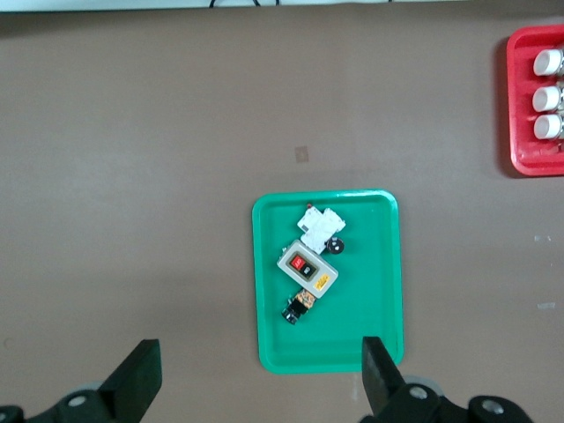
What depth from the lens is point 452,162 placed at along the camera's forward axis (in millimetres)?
635

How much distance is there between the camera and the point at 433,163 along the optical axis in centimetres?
63.5

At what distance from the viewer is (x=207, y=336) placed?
2.146ft

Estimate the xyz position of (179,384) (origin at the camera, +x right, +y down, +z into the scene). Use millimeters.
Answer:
(-205, 329, 659)

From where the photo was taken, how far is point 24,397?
66.8 cm

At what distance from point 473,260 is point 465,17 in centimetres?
45.2

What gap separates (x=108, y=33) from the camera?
644mm

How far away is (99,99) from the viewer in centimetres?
64.8

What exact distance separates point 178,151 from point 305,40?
315 millimetres

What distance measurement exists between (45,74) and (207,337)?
593 mm

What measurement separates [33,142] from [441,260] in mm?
813

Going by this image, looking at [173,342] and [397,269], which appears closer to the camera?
[397,269]

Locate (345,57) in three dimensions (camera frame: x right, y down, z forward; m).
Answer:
(0.112, -0.294, 0.633)

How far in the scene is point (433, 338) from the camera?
2.109 feet

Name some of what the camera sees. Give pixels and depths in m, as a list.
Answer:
- green tray [387, 282]: 0.632 m

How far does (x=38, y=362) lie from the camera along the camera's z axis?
66.6cm

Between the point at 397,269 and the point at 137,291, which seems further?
the point at 137,291
